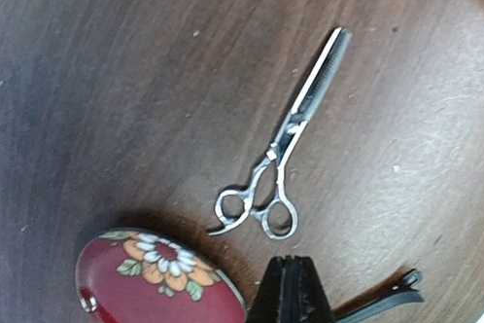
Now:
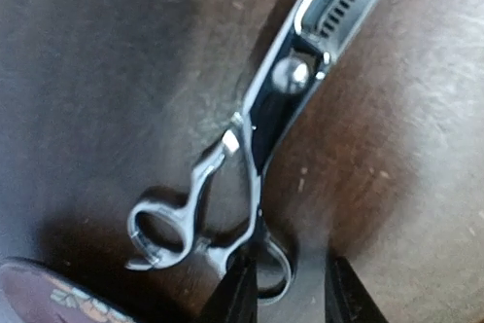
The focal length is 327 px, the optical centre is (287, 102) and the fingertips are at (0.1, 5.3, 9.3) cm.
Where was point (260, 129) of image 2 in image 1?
[281, 148]
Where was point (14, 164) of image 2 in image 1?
[130, 171]
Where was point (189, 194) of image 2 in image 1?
[250, 182]
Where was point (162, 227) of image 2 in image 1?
[233, 203]
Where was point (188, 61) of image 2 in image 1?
[252, 124]
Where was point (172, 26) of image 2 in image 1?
[248, 110]
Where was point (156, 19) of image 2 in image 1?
[242, 107]
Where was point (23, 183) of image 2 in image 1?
[133, 182]
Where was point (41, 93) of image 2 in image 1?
[170, 132]
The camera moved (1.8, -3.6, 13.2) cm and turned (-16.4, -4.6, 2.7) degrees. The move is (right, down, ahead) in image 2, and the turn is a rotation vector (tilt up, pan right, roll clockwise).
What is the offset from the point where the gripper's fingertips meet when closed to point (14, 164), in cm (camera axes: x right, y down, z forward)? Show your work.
Same point in image 1: (130, 171)
Lens distortion: too large to triangulate
Depth by eye ≈ 10.3 cm
Right of the camera ≈ -11.5 cm
Down from the camera ≈ 2.6 cm
Offset = (right, down, depth) - fingertips = (-11.5, 2.6, 10.3) - (0.1, 5.3, 9.3) = (-11.6, -2.7, 1.0) cm
Between the fingers? no
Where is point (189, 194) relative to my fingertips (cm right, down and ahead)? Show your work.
Same point in image 1: (250, 182)
Lens distortion: small
Corrected for the turn = (250, 182) rotated by (16.4, 4.6, -2.7) degrees = (279, 88)
Parallax in y = 88 - 194 = -106 px
Pixels from centre = 88 - 102 = -14 px
Depth = (focal length · move down - pixels from centre · move ahead) / parallax = (327 · (-3.6) - (-14) · 13.2) / (-106) = (-1177.2 - (-184.8)) / (-106) = -992.4 / (-106) = 9.4 cm
Right of the camera ≈ -3.0 cm
Down from the camera ≈ 2.8 cm
Offset = (right, down, depth) - fingertips = (-3.0, 2.8, 9.4) - (0.1, 5.3, 9.3) = (-3.1, -2.5, 0.1) cm
Between the fingers? no
